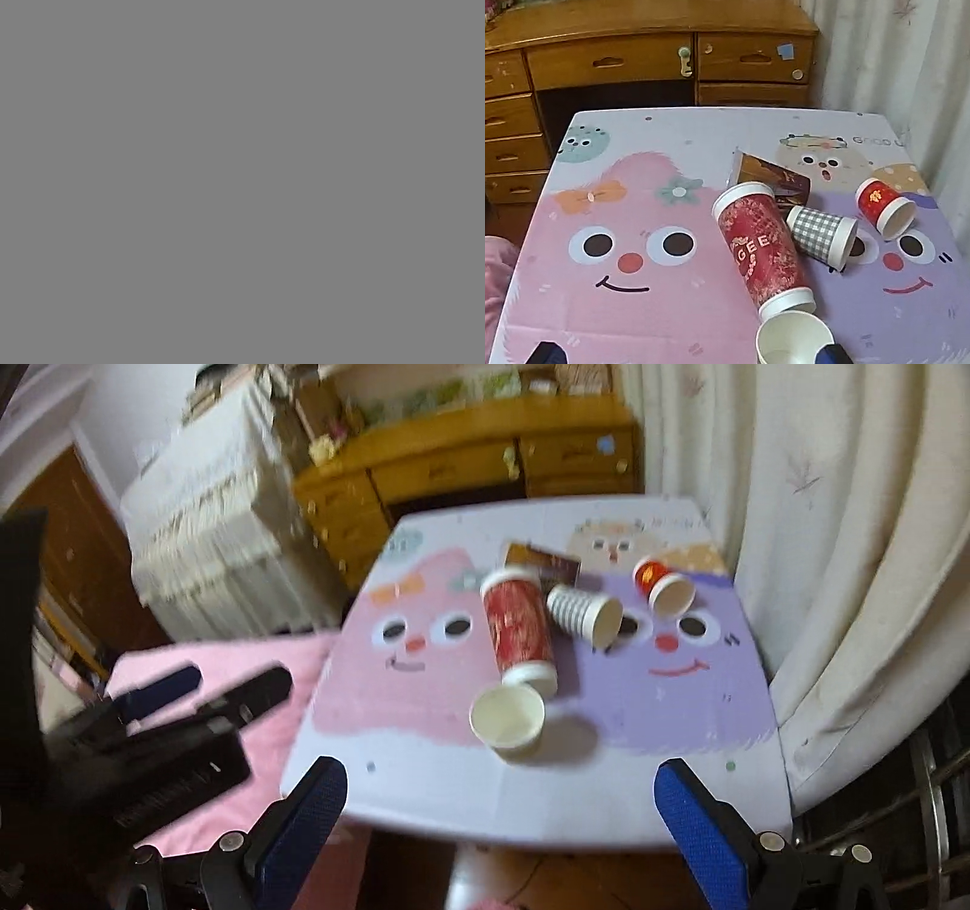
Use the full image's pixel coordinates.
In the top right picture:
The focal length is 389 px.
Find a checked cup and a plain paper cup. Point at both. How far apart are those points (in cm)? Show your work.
Checked cup: pixel (819, 233), depth ≈ 50.0 cm
Plain paper cup: pixel (791, 350), depth ≈ 40.5 cm
Difference across the image ≈ 14.3 cm
Depth difference = 50.0 - 40.5 = 9.5 cm
Total distance = √(difference across the image² + depth difference²) = √(14.3² + 9.5²) = 17.2 cm
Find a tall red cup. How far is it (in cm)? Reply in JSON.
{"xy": [761, 249], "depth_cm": 46.3}
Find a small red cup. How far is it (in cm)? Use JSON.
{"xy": [885, 207], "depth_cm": 54.3}
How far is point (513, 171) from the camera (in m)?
1.488
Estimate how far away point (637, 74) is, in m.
1.205
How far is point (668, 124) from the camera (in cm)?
78.7
